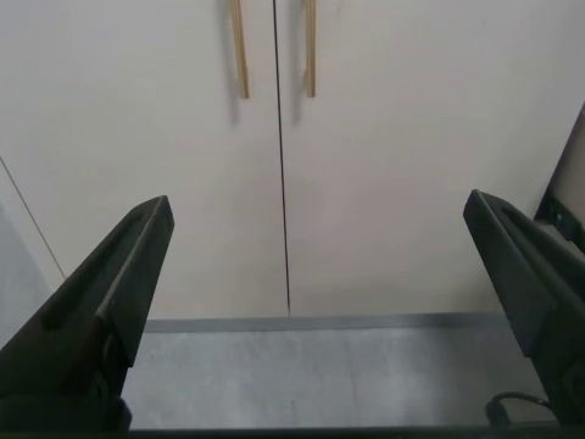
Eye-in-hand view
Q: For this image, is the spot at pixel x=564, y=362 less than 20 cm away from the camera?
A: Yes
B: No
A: A
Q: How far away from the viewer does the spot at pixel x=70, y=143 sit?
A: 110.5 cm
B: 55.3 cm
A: B
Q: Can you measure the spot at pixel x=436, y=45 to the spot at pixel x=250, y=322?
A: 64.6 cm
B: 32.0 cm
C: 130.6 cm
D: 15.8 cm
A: A
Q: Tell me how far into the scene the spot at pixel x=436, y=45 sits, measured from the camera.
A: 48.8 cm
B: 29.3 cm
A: A
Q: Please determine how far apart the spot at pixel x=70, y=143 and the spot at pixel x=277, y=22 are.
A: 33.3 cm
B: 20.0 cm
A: A
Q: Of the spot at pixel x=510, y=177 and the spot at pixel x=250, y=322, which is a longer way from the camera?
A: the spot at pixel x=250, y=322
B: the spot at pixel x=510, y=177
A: A
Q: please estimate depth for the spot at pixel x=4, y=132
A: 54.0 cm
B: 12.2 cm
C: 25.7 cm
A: A
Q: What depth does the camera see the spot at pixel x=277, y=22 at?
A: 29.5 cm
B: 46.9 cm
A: B
